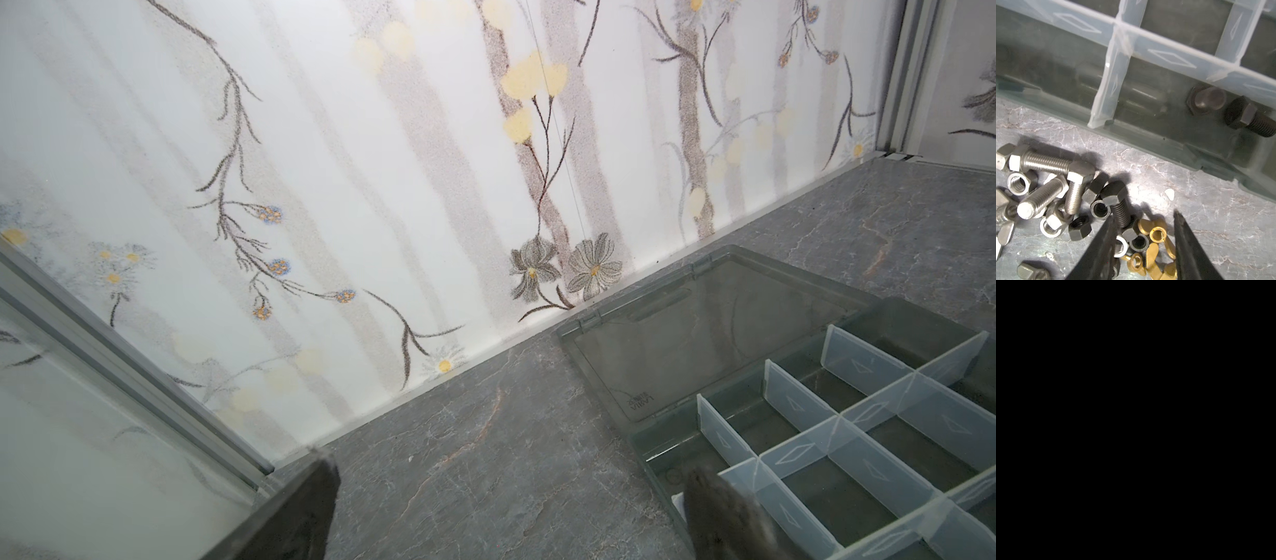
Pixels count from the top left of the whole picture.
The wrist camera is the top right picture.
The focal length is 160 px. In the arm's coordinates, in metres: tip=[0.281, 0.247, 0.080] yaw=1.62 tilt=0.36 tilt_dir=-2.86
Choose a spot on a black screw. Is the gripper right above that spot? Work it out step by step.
Black screw: at (1117, 203)
Going straight down, the gripper lands at: (1148, 177)
Error right in the picture ≈ -0.028 m
Error up in the picture ≈ -0.019 m
Picture right, in the arm's axes = (cos(yaw), sin(yaw)) = (cos(1.62), sin(1.62)) = (-0.049, 0.999)
Picture up, in the arm's axes = (-sin(yaw), cos(yaw)) = (-0.999, -0.049)
Move = error right × picture right + error up × picture up = -0.028 × (-0.049, 0.999) + (-0.019) × (-0.999, -0.049) = (0.020, -0.027) m
Target = tip + move = (0.281, 0.247) + (0.020, -0.027) = (0.301, 0.220) m
Length of the move = √(0.020² + (-0.027)²) = 0.034 m
Lined up (within 0.02 m)? 0.034 ≥ 0.02, so no
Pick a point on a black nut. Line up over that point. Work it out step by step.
Black nut: at (1080, 228)
Going straight down, the gripper lands at: (1148, 177)
Error right in the picture ≈ -0.066 m
Error up in the picture ≈ -0.044 m
Picture right, in the arm's axes = (cos(yaw), sin(yaw)) = (cos(1.62), sin(1.62)) = (-0.049, 0.999)
Picture up, in the arm's axes = (-sin(yaw), cos(yaw)) = (-0.999, -0.049)
Move = error right × picture right + error up × picture up = -0.066 × (-0.049, 0.999) + (-0.044) × (-0.999, -0.049) = (0.047, -0.064) m
Target = tip + move = (0.281, 0.247) + (0.047, -0.064) = (0.328, 0.183) m
Length of the move = √(0.047² + (-0.064)²) = 0.079 m
Lined up before the move (within 0.02 m)? 0.079 ≥ 0.02, so no
